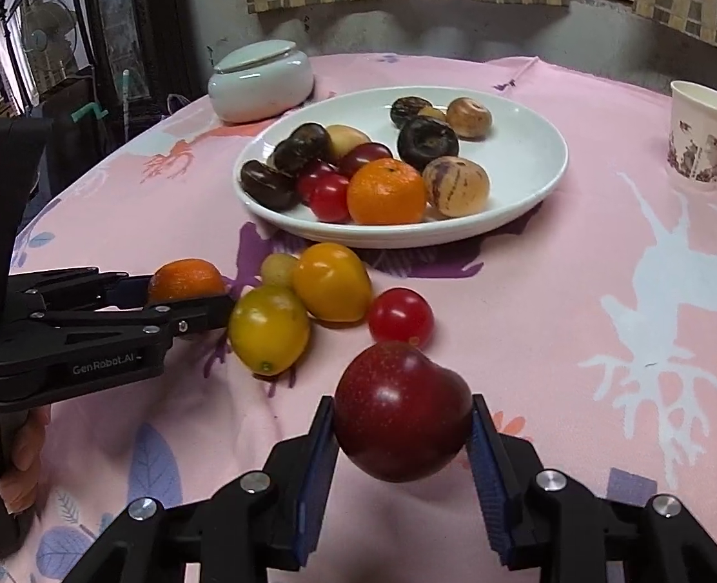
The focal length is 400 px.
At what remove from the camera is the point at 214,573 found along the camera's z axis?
5.0cm

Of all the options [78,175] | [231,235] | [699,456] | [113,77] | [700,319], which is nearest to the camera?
[699,456]

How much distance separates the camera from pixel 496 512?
0.070 meters

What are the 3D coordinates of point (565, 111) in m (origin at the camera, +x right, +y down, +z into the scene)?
(0.213, -0.194, 0.347)

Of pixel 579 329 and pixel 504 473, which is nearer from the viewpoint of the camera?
pixel 504 473

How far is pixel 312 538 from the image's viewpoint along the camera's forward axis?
2.81 inches

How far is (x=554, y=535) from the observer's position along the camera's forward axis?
0.055m

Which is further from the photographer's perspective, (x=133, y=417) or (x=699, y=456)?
(x=133, y=417)

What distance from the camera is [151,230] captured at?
30.9cm

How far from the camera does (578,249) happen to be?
0.710 ft

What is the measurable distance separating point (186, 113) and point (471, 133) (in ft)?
1.436

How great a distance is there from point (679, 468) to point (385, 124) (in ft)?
1.200

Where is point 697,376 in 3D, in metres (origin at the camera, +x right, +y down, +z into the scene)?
(0.165, 0.041, 0.139)

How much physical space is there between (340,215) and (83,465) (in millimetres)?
217

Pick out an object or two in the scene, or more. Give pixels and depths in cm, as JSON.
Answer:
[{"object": "patterned paper cup", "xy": [704, 134], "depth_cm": 20.5}, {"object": "dark red plum", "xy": [402, 421], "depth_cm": 9.5}]

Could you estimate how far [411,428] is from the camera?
3.72 inches

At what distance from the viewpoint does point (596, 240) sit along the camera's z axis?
0.219 m

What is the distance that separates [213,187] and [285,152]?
0.120 m
